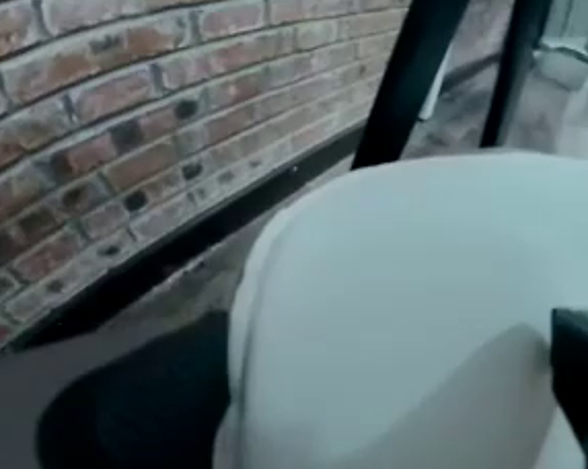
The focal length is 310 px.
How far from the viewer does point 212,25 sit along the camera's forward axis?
1.265 feet

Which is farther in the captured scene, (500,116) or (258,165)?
(258,165)

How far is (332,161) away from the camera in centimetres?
81.4

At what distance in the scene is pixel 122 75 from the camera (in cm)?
36.1

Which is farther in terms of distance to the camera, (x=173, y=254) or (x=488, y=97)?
(x=488, y=97)

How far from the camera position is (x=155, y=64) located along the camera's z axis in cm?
37.8

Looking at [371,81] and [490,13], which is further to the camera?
[490,13]

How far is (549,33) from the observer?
0.158 metres

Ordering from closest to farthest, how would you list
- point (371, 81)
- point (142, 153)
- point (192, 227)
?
point (142, 153) < point (192, 227) < point (371, 81)

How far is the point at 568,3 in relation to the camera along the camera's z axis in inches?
5.24

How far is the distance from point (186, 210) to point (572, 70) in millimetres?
2225

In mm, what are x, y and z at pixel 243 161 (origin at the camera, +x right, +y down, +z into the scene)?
(-101, -139, 613)

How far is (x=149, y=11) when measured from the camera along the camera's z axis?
0.323 meters

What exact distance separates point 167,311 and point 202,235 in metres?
0.162

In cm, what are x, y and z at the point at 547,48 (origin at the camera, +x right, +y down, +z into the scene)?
(20.2, -15.0, 16.5)

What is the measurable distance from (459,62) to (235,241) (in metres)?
1.124

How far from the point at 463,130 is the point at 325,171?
0.550 meters

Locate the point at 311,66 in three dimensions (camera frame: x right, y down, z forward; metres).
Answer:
(0.020, -0.325, 0.557)

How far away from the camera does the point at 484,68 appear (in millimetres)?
1278

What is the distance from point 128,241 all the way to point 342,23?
0.564 metres

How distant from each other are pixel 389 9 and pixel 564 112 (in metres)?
1.205

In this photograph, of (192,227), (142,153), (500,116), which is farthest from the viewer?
(192,227)

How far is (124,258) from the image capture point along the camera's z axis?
556mm
